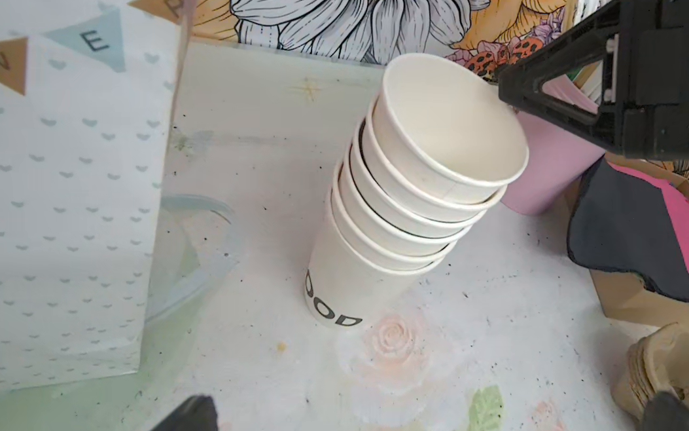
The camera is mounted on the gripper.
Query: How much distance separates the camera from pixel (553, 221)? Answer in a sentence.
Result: Its depth is about 19.6 inches.
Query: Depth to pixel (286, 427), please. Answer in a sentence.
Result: I'd estimate 12.3 inches.
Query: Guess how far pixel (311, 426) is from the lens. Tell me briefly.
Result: 12.4 inches, roughly.
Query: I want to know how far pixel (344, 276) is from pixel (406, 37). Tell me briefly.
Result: Roughly 15.2 inches in a straight line.
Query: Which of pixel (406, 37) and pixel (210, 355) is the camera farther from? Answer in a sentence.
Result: I think pixel (406, 37).
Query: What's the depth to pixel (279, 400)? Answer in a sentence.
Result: It's about 12.6 inches away.
